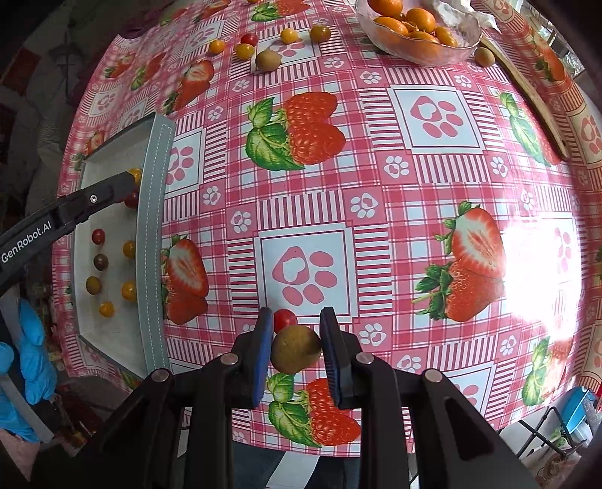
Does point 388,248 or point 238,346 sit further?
point 388,248

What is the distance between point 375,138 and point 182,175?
0.187 metres

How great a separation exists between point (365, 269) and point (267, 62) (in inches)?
8.23

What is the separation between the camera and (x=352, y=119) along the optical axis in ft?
0.530

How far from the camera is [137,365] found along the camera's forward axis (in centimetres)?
21.4

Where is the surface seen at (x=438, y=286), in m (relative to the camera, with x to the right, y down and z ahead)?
(0.105, 0.022, 0.146)

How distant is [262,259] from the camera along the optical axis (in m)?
0.183

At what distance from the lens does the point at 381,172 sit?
0.156m

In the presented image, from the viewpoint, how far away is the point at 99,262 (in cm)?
22.3

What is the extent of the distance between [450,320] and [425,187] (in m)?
0.102

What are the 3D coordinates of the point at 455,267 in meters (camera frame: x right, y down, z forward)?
(0.118, 0.008, 0.141)

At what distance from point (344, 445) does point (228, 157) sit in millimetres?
285

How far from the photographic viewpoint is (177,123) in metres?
0.212

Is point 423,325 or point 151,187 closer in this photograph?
point 423,325

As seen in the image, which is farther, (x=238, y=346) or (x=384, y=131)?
(x=384, y=131)

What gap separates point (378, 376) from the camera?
0.065 meters

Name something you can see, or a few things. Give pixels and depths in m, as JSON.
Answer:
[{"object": "round brownish-green fruit", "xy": [296, 350], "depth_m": 0.109}, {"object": "loose red tomato", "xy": [285, 319], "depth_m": 0.162}, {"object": "pink strawberry-print tablecloth", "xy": [376, 181], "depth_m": 0.158}]

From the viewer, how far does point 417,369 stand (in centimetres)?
14.8
